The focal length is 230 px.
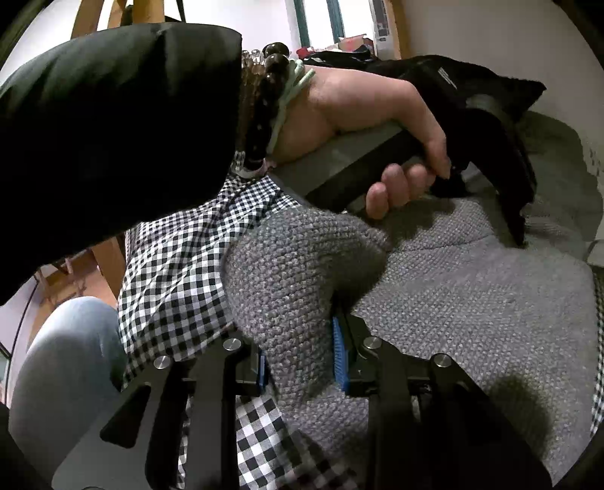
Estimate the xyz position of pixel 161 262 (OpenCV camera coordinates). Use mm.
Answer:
(-179, 24, 262)

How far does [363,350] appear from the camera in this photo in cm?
7.9

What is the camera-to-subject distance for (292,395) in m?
0.080

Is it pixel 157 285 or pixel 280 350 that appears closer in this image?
pixel 280 350

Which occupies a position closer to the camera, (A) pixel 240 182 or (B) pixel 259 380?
(B) pixel 259 380

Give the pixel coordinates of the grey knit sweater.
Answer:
[472,302]

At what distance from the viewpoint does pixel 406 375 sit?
62 mm

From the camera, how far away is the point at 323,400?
81 millimetres

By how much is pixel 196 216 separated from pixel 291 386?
321mm

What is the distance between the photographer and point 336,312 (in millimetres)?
104

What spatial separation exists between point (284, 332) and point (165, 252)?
259 mm

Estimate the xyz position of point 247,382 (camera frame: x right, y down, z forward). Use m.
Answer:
(-0.018, 0.049, 0.070)

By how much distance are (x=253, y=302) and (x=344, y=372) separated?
45mm

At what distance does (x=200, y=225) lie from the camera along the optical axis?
0.312 metres

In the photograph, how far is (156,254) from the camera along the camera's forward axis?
27.8 cm

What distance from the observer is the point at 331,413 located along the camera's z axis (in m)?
0.076

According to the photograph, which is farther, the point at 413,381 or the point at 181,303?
the point at 181,303

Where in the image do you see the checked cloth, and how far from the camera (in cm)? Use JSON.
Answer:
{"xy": [177, 271], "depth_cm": 24.5}
